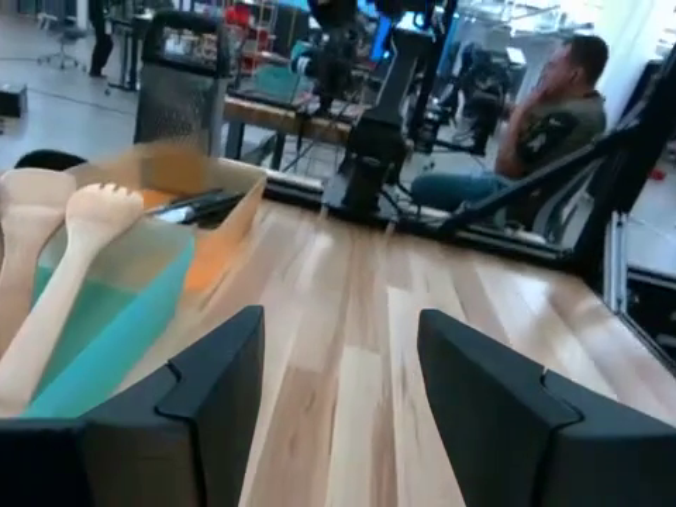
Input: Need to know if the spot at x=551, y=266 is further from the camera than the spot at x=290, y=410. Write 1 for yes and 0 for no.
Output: 1
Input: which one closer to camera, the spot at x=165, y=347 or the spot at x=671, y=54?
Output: the spot at x=165, y=347
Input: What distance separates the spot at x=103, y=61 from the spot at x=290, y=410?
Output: roughly 563.2 cm
